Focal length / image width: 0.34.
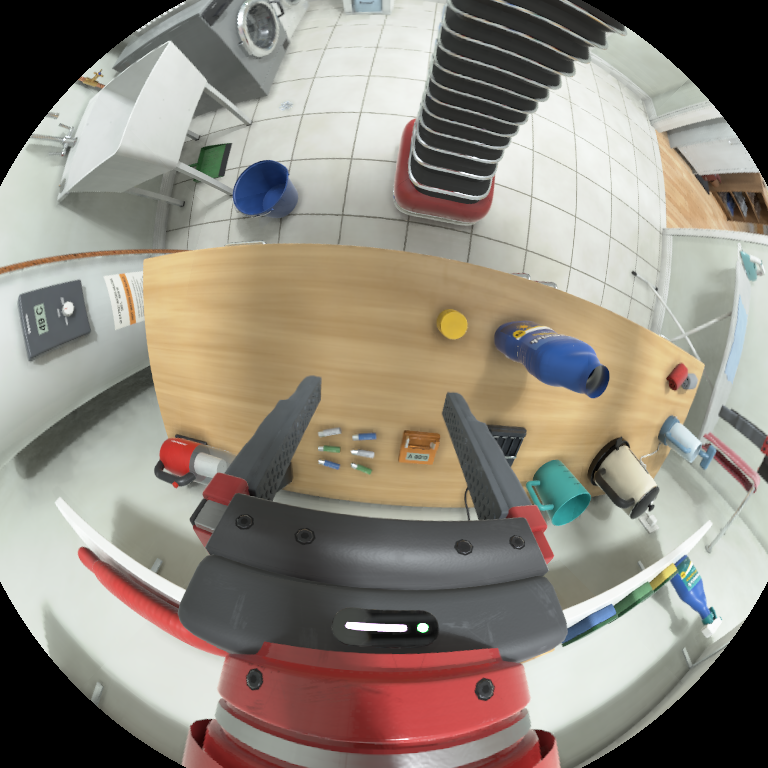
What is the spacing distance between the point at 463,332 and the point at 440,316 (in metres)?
0.049

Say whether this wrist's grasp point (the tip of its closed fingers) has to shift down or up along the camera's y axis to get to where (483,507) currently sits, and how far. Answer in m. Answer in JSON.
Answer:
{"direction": "down", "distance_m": 0.040}

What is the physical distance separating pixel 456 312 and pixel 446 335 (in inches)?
1.69

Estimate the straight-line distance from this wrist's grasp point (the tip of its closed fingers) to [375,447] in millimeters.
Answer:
415

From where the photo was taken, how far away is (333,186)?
3.416 ft

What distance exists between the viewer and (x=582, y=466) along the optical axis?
600mm

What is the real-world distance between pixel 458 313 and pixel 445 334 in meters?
0.042

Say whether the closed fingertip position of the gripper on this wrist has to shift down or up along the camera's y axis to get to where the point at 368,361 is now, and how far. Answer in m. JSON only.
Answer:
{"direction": "up", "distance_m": 0.050}

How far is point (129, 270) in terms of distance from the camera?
1.877 feet

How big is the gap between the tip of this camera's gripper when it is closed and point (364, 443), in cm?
41.0

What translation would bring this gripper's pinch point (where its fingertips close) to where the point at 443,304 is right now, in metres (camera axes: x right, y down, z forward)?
(0.107, -0.150, 0.275)

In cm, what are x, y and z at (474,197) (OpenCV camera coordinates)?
(37.2, -76.8, 83.5)

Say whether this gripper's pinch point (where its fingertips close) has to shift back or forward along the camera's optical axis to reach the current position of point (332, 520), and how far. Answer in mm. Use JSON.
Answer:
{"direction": "back", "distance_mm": 113}

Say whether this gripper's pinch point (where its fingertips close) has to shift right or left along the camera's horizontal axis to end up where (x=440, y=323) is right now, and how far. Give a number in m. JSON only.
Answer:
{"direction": "right", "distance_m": 0.095}

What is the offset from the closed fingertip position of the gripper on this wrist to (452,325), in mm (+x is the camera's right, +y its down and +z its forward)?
(116, -107, 254)

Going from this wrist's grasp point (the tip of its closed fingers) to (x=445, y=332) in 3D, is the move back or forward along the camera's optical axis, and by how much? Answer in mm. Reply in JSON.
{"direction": "forward", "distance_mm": 259}

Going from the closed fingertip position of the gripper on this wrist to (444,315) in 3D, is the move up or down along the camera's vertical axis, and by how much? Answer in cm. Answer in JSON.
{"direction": "up", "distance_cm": 12.3}

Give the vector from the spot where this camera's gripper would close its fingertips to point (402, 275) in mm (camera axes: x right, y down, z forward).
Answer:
(33, -196, 256)

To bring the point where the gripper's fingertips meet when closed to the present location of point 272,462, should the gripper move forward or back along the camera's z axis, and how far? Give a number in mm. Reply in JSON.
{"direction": "back", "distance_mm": 81}

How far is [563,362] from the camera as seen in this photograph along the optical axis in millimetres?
275
